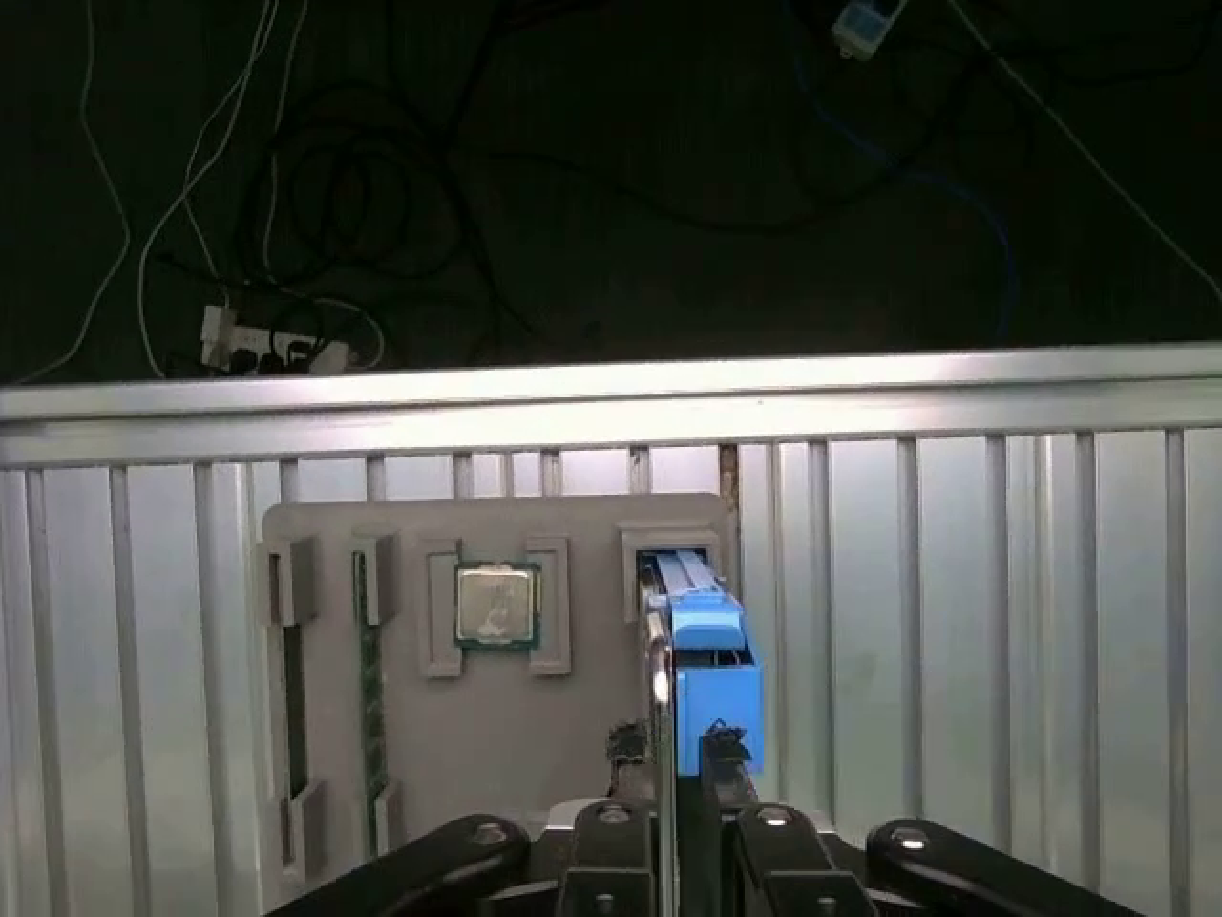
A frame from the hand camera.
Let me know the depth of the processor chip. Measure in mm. About 318 millimeters.
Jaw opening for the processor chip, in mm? About 34 millimeters.
